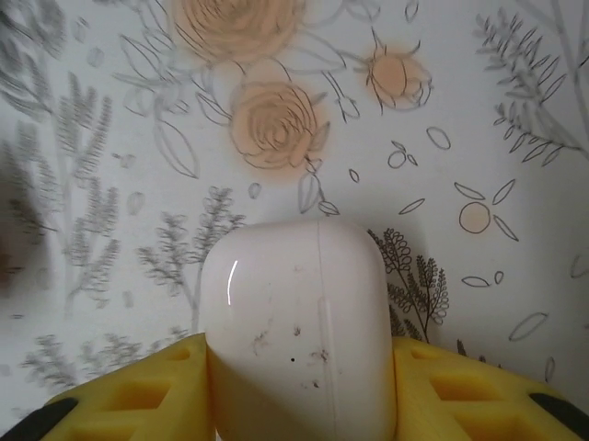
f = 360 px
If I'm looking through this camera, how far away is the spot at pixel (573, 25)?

10.6 cm or so.

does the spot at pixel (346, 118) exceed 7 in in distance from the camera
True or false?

false

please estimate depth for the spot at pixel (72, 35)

Roughly 11.2 cm from the viewpoint.

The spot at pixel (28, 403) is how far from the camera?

Depth: 10.9 cm.

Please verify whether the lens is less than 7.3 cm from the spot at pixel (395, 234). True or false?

false

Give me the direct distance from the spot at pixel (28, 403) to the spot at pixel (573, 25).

Just about 20.0 cm.

